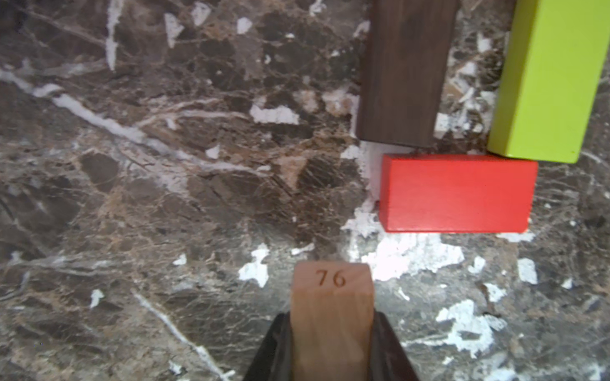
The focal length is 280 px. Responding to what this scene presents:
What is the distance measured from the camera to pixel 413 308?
0.142 m

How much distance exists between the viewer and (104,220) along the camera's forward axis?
0.140m

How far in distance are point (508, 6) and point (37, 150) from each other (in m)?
0.209

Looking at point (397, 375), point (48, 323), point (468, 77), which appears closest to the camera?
point (397, 375)

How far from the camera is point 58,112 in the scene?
12.8 cm

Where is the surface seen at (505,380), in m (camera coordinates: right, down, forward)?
(0.110, 0.097, 0.150)

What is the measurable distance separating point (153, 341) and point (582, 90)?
22.1 cm

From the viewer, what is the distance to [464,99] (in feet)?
0.370

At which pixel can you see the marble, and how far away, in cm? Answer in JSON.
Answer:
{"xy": [157, 179], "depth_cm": 13.3}

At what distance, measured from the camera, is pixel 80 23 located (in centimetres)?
11.7

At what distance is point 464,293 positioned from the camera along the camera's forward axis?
137 mm

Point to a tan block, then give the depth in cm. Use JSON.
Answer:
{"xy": [332, 291], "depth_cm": 8.2}

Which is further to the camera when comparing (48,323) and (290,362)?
(48,323)

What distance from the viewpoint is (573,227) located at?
124 mm

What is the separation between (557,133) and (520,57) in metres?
0.032

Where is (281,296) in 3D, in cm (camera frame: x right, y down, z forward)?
(-1.1, 4.9, 14.5)

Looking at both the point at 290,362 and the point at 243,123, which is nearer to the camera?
the point at 290,362

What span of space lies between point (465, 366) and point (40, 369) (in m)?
0.223

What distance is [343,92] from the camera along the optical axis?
11.6 centimetres
